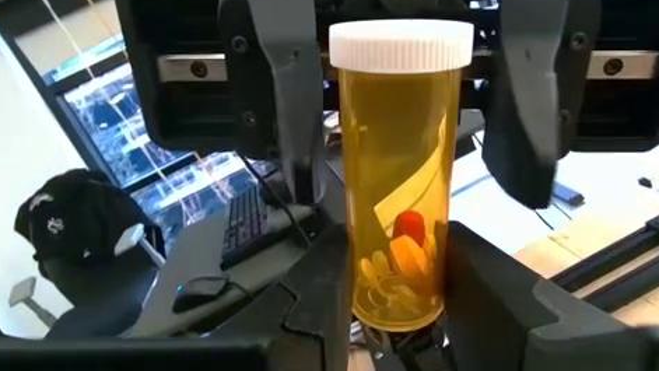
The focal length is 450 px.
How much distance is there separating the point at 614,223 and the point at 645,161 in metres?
2.027

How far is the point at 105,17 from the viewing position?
10.635 feet

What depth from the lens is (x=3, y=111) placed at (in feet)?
9.606

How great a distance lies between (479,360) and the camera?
0.077 meters

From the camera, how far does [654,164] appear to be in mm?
2145

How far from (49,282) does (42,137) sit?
110.2cm

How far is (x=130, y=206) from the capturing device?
2.453m

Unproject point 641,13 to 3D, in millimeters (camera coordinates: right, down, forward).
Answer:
(115, -63, 156)

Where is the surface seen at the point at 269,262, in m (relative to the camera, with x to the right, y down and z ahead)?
(-0.114, 0.147, 0.887)

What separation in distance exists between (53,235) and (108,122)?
1.352 metres

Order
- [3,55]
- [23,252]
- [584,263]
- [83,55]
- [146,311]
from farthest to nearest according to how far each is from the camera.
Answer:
[83,55]
[3,55]
[23,252]
[146,311]
[584,263]

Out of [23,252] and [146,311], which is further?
[23,252]

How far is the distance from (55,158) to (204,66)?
11.401ft

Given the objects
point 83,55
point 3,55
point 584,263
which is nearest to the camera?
point 584,263

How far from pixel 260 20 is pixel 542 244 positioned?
0.619 meters

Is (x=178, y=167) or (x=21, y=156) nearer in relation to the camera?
(x=21, y=156)

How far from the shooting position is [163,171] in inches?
138.59

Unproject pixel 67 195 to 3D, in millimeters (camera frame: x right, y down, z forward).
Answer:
(-1327, 47, 2373)

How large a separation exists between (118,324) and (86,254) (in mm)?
550

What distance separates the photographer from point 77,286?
7.902ft

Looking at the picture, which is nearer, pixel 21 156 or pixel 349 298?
pixel 349 298

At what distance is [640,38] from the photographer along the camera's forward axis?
0.160 meters

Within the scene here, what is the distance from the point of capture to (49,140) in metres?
3.129
